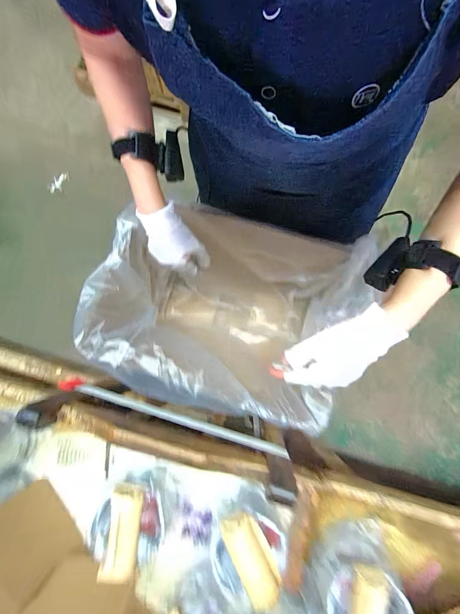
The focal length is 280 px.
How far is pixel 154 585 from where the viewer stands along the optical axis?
41.1 centimetres

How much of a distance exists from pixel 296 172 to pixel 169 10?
27.7 centimetres

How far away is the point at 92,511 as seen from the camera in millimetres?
416

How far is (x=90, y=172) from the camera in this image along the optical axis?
170.4cm

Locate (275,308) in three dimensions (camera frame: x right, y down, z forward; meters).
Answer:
(0.129, 0.003, 0.806)

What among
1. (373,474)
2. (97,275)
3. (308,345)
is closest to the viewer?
(308,345)

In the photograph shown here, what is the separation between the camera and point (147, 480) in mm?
363

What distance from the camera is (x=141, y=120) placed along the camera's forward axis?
0.407 m

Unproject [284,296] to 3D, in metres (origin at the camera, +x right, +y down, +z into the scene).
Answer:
(0.147, -0.028, 0.770)

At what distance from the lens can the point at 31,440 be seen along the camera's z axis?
0.435m

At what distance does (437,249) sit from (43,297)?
6.501 ft

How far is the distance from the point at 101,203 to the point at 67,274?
472 millimetres

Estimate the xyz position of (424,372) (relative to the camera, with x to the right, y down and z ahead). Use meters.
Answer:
(0.847, 0.286, 1.236)

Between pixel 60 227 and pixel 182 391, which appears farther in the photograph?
pixel 60 227

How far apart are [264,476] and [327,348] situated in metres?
0.176

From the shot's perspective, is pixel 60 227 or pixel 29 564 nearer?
pixel 29 564

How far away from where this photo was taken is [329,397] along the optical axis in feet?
1.601

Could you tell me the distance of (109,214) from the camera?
1.739m

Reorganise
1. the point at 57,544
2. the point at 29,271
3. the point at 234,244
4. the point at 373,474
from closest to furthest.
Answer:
1. the point at 57,544
2. the point at 234,244
3. the point at 373,474
4. the point at 29,271

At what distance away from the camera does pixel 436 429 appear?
1174 millimetres

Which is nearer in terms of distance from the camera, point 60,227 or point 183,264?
point 183,264

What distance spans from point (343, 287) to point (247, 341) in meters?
0.309

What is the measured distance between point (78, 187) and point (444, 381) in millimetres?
2128
